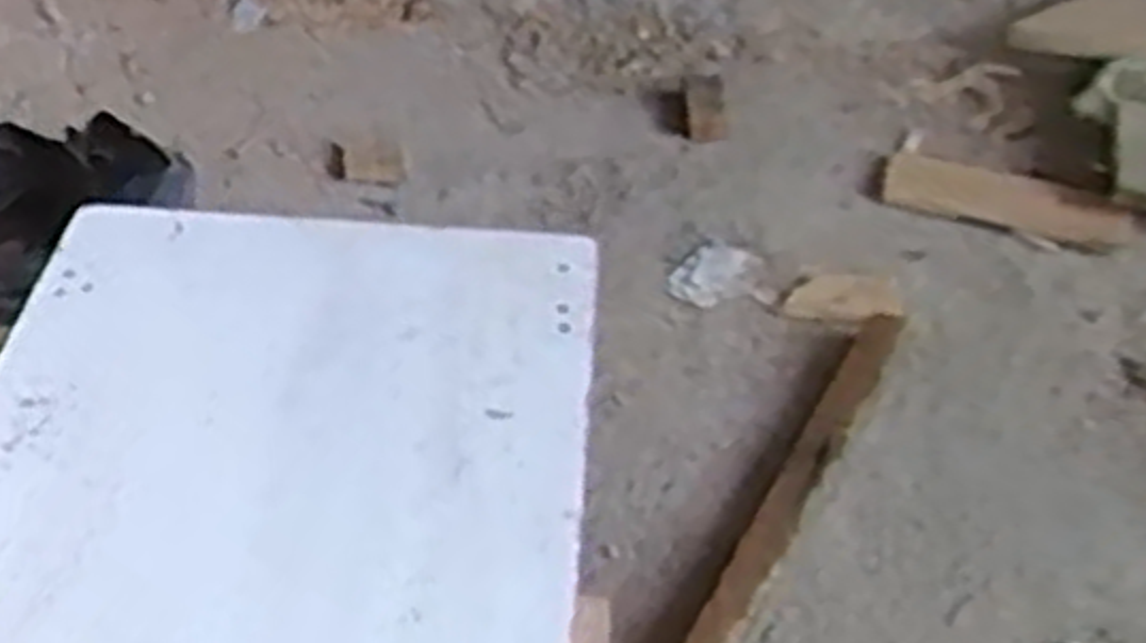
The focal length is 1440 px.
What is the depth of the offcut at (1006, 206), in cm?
106.3
